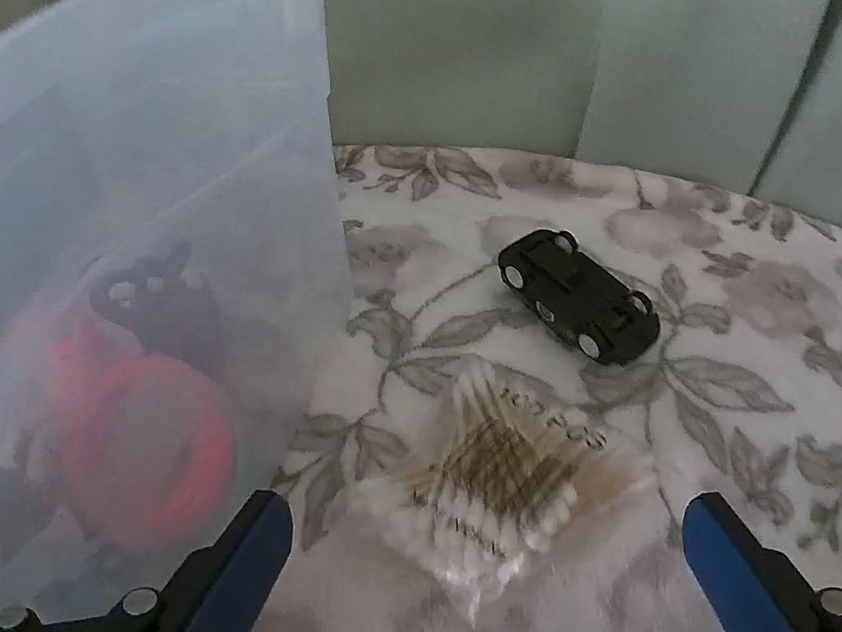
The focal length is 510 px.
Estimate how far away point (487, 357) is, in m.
0.21
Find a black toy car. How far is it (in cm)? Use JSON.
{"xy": [577, 295], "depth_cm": 20.7}
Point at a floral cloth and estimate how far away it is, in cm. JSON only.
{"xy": [774, 384], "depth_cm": 20.3}
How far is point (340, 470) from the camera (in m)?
0.18
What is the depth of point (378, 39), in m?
0.22
